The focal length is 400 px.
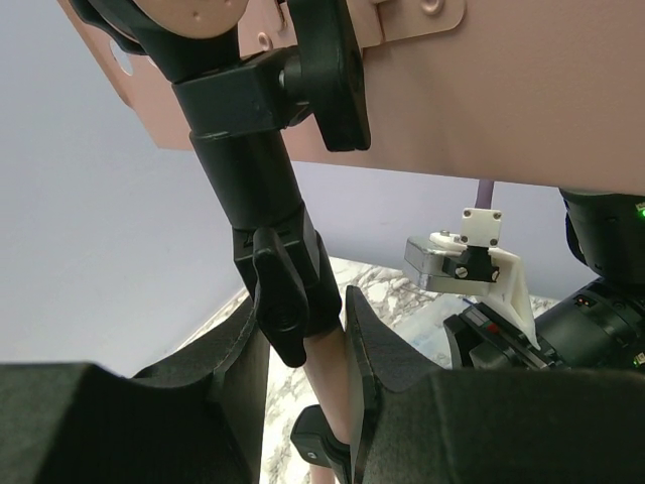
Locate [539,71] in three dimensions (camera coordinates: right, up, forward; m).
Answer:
(0.045, 0.037, 0.081)

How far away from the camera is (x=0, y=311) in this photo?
1.687 feet

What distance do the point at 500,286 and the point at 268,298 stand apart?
150mm

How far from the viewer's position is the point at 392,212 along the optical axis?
0.749 m

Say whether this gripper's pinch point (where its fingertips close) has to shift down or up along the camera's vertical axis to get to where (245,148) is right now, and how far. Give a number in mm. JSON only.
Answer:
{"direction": "up", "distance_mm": 40}

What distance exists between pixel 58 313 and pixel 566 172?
0.664 m

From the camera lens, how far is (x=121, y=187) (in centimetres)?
62.0

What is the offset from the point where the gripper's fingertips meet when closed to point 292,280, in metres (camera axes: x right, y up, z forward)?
(-0.001, 0.011, -0.053)

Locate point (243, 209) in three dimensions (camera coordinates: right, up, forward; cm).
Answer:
(-2.0, 0.9, 9.6)

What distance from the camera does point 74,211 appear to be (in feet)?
1.866

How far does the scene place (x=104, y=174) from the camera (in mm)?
596

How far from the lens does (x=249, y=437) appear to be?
9.1 centimetres

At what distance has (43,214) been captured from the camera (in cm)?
53.9

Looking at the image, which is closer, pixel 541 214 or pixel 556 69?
pixel 556 69

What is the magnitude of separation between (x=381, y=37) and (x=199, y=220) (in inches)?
27.55

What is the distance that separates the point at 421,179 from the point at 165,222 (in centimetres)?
45.0

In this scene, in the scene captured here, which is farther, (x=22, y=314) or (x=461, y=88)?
(x=22, y=314)

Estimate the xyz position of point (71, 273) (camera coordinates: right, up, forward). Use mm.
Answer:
(-376, -39, 577)

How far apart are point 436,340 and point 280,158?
52.4cm

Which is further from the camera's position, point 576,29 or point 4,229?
point 4,229

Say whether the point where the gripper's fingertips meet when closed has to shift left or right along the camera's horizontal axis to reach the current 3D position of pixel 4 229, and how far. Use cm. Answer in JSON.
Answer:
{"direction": "left", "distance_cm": 41.0}

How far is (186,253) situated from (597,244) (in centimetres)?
66.2

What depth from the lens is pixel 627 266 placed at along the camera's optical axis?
7.93 inches

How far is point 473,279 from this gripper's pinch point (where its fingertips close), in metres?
0.096

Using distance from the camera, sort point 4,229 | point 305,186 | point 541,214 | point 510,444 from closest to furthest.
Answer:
point 510,444
point 4,229
point 541,214
point 305,186

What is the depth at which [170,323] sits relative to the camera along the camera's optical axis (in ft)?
2.365

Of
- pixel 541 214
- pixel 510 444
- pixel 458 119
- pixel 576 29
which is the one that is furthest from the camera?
pixel 541 214
